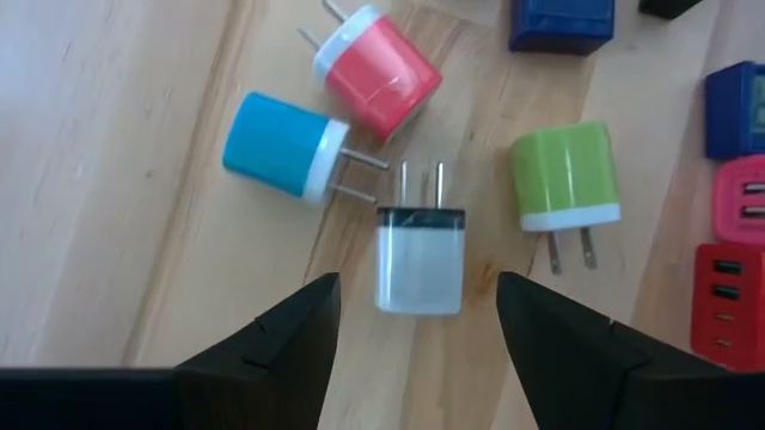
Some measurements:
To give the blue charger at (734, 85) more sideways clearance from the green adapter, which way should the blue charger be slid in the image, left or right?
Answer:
Right.
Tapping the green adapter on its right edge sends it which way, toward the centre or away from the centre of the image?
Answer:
Toward the centre.
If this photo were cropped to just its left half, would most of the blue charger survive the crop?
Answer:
No.
